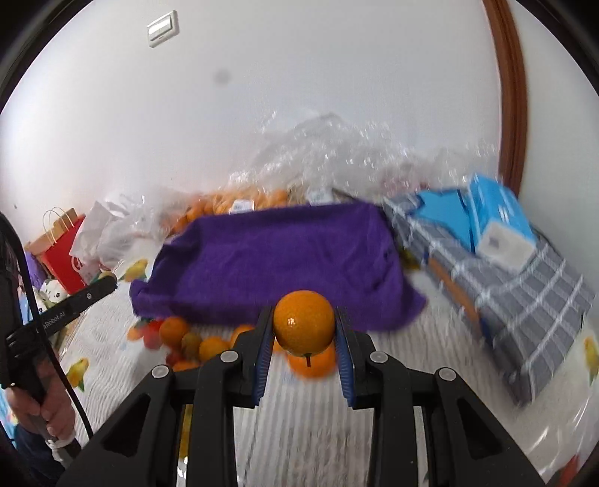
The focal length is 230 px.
Operator: What's the z-distance of the orange @ (303, 323) from the camera in centimetres? Round it. Leave out the unit.
Robot: 10
Operator: Quick one: depth of the point at (164, 111) in centimetres? Round it. Leave out the unit.
Robot: 41
Operator: which one closer to camera, the point at (166, 215) or the purple cloth @ (277, 255)?
Robot: purple cloth @ (277, 255)
Operator: Camera distance of the point at (483, 241) in centimetres? Round it. Leave out the unit.
Robot: 22
Operator: Depth check: is the point at (216, 317) in front of the point at (283, 413) from the camera's point of view? Write 1 for yes and 0 for no.
Robot: 0
Operator: Estimate how far from the lens the point at (441, 357) is. [centimetres] Round it. Leave out the unit.
Robot: 18
